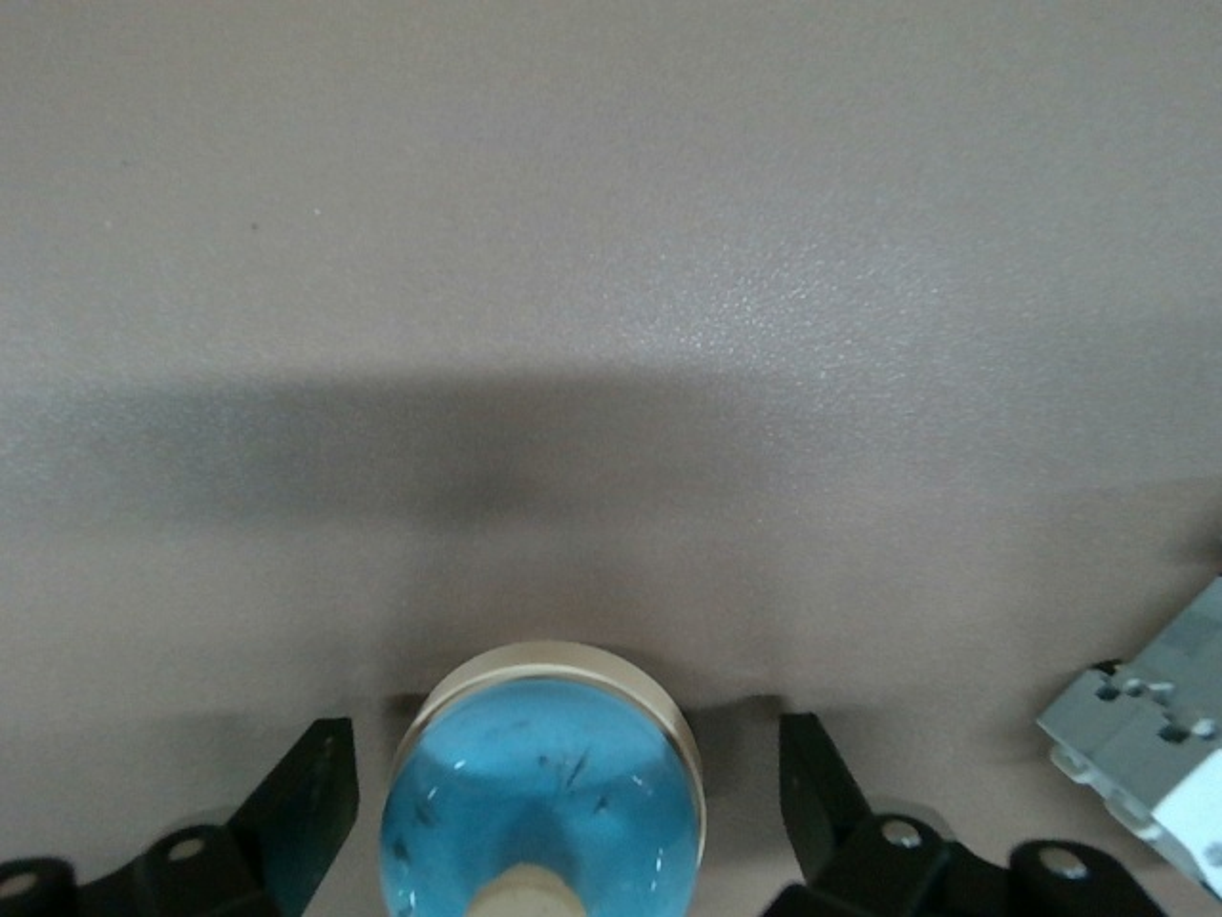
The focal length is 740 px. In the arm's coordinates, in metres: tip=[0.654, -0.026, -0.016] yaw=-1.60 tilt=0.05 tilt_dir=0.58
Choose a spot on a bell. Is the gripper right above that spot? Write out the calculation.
Bell: pixel (545, 803)
Spot straight below the gripper: (566, 730)
Offset right in the image ~ 0.001 m
Offset up in the image ~ 0.007 m (measured parallel to the ground, though from here the point appears below the landing spot)
Image right, in the arm's axes = (cos(yaw), sin(yaw)) = (cos(-1.60), sin(-1.60)) = (-0.029, -1.000)
Image up, in the arm's axes = (-sin(yaw), cos(yaw)) = (1.000, -0.029)
Move = offset right * image right + offset up * image up = 0.001 * (-0.029, -1.000) + 0.007 * (1.000, -0.029) = (0.007, -0.001) m
Goal = tip + move = (0.654, -0.026) + (0.007, -0.001) = (0.661, -0.027) m
Length of the move = sqrt(0.007**2 + (-0.001)**2) = 0.007 m
Lined up (within 0.02 m)? 0.007 < 0.02, so yes
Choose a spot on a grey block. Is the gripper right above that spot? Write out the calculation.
Grey block: pixel (1146, 736)
Spot straight below the gripper: (566, 730)
Offset right in the image ~ 0.105 m
Offset up in the image ~ 0.013 m
Image right, in the arm's axes = (cos(yaw), sin(yaw)) = (cos(-1.60), sin(-1.60)) = (-0.029, -1.000)
Image up, in the arm's axes = (-sin(yaw), cos(yaw)) = (1.000, -0.029)
Move = offset right * image right + offset up * image up = 0.105 * (-0.029, -1.000) + 0.013 * (1.000, -0.029) = (0.010, -0.105) m
Goal = tip + move = (0.654, -0.026) + (0.010, -0.105) = (0.664, -0.131) m
Length of the move = sqrt(0.010**2 + (-0.105)**2) = 0.105 m
Lined up (within 0.02 m)? 0.105 >= 0.02, so no
